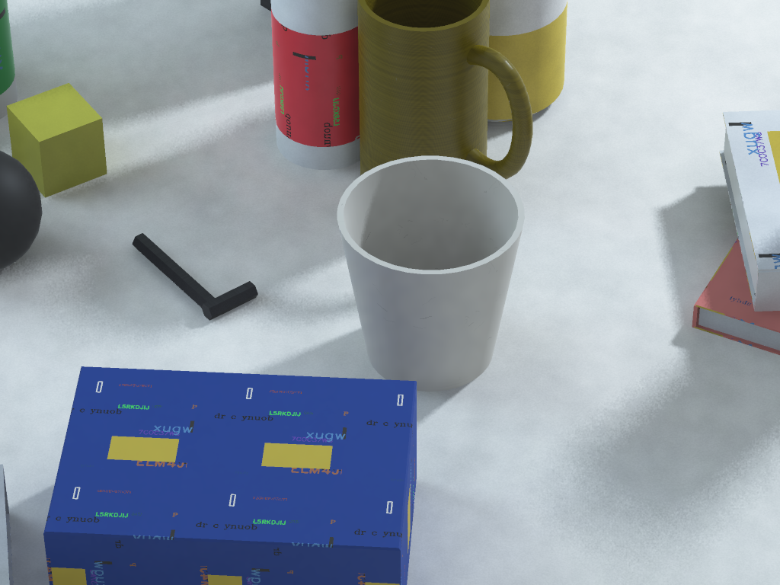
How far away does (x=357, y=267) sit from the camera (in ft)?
4.344

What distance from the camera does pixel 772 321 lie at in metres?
1.380

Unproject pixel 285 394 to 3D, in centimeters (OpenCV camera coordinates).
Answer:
(-4.6, 4.5, 127.4)

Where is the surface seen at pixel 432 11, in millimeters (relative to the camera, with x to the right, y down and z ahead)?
(21, -142, 1459)

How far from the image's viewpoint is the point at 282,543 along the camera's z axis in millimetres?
1205

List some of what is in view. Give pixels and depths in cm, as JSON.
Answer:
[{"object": "cup", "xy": [426, 233], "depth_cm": 138.6}, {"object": "hex key", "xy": [191, 286], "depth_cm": 141.3}]

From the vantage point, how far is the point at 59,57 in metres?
1.570

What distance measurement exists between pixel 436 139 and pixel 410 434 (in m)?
0.228

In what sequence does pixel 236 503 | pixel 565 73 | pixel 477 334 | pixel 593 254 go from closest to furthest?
pixel 236 503
pixel 477 334
pixel 593 254
pixel 565 73

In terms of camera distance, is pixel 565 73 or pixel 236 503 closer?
pixel 236 503

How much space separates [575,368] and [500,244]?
7.0cm

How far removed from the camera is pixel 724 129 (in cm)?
151.8

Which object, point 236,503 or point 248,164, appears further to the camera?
point 248,164

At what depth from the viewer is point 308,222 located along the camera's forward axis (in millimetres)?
1462

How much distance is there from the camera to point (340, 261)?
1.439m

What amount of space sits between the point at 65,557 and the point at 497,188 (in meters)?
0.282

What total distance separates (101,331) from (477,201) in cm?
19.4

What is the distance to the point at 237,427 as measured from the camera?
125.8cm
